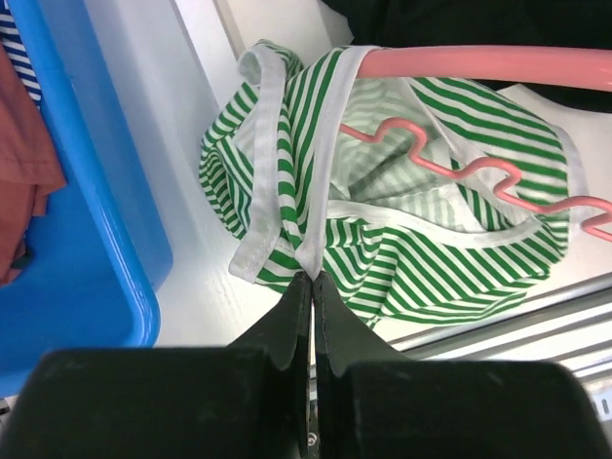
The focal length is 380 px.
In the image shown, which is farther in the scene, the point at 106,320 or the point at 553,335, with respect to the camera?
the point at 553,335

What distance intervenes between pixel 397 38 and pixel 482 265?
7.20 inches

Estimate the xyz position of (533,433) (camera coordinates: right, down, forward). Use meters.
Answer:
(0.018, 0.016, 0.029)

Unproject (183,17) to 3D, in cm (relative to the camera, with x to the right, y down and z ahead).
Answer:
(-10.0, -17.3, 30.8)

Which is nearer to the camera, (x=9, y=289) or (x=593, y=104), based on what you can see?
(x=593, y=104)

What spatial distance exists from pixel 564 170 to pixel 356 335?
0.596 feet

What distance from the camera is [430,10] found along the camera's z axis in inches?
10.53

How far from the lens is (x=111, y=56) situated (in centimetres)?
33.7

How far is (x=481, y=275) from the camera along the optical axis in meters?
0.291

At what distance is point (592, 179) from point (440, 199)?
0.169 metres

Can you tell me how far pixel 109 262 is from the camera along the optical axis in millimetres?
379

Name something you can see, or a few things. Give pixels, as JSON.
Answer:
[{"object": "hanger", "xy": [481, 63]}]

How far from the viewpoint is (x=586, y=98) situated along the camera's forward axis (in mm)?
308

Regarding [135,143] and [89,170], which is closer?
[89,170]

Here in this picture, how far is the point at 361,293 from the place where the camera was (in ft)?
0.957

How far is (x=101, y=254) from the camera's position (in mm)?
378

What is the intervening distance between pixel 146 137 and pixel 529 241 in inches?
13.23

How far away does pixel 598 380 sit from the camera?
37.9 cm
